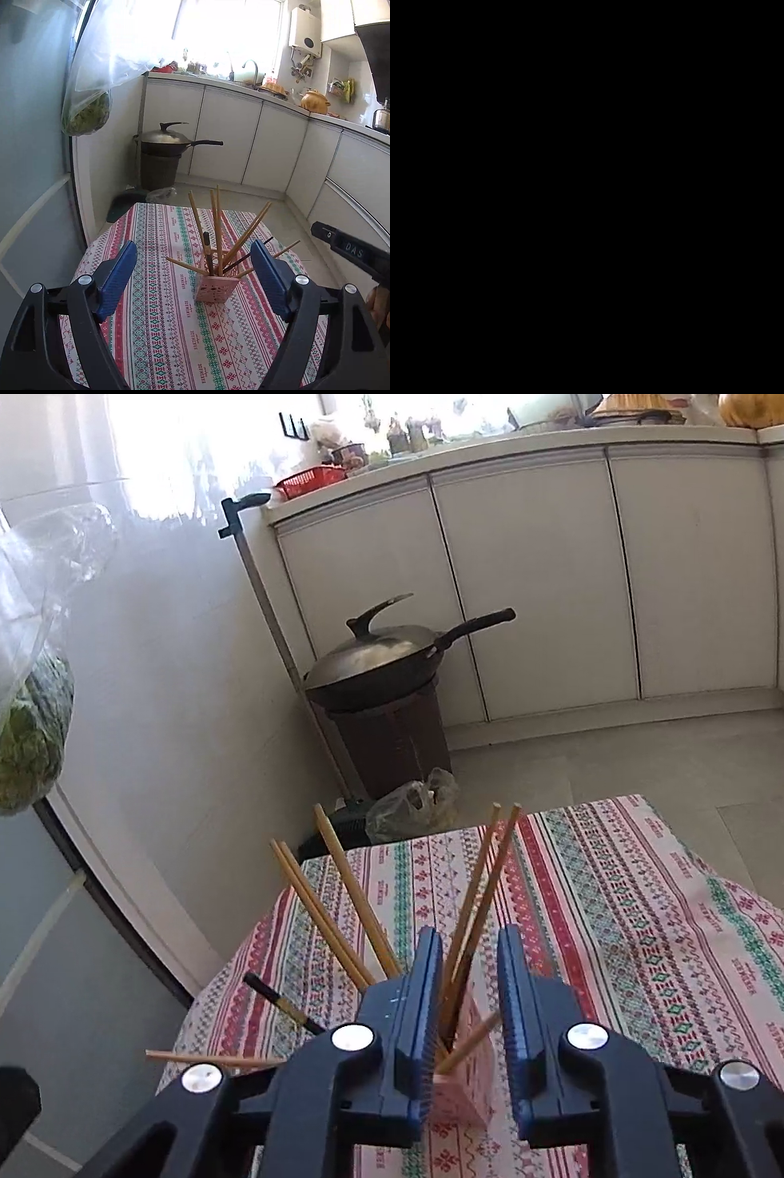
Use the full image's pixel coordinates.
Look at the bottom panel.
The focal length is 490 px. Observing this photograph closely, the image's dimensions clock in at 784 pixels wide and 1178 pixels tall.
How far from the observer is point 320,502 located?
3.374 ft

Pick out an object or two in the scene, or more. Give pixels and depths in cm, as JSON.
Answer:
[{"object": "holder", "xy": [474, 1082], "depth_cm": 27.1}]

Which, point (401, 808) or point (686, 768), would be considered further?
point (686, 768)

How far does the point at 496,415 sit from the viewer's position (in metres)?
1.27

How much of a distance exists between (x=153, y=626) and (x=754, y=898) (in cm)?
88.8

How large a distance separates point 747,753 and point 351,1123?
4.037ft

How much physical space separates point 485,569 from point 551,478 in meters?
0.27

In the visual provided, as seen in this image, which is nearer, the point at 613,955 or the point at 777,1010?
the point at 777,1010

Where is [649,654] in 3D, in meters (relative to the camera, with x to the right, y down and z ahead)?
(0.616, -0.336, 1.063)

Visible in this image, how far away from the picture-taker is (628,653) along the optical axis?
107.5 cm

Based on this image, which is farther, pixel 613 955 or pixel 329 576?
pixel 329 576

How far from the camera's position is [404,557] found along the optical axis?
107.4 cm

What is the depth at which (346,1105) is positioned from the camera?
0.211 ft

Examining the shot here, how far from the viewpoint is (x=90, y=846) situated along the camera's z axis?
1.436 ft

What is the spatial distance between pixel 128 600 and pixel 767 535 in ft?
4.34

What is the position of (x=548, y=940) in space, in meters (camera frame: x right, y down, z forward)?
(0.137, 0.136, 0.403)

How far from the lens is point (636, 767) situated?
1.04 meters

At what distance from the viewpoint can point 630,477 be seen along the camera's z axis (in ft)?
2.78
